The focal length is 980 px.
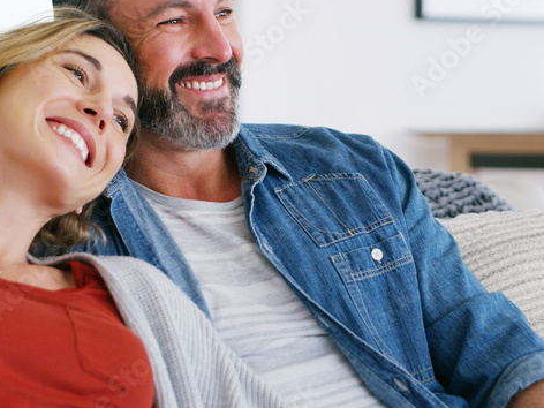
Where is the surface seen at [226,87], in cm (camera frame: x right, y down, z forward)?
(-8, -19, 161)

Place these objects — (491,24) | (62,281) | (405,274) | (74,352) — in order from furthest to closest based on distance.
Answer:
(491,24), (405,274), (62,281), (74,352)

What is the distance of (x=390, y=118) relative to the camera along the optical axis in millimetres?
3906

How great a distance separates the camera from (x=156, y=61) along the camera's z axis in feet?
5.20

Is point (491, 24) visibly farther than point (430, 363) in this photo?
Yes

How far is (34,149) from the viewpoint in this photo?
3.88 ft

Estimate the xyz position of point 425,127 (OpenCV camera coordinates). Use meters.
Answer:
(0.60, -0.30, 4.00)

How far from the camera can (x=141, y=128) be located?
1562 millimetres

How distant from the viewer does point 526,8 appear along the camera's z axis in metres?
4.18

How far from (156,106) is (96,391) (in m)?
0.63

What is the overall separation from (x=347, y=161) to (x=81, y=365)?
67cm

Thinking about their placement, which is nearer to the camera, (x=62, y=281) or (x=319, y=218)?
(x=62, y=281)

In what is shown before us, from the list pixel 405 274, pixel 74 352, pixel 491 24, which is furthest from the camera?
pixel 491 24

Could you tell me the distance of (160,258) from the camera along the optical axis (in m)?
1.36

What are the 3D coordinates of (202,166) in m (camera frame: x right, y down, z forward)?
(-0.11, -0.06, 1.57)

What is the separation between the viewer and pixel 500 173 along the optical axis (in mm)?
4270

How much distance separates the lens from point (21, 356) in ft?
3.27

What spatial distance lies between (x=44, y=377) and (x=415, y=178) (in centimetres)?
89

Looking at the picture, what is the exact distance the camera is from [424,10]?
3.94 meters

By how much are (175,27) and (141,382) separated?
0.72 m

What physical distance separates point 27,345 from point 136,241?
1.25ft

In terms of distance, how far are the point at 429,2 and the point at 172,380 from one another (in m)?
3.05
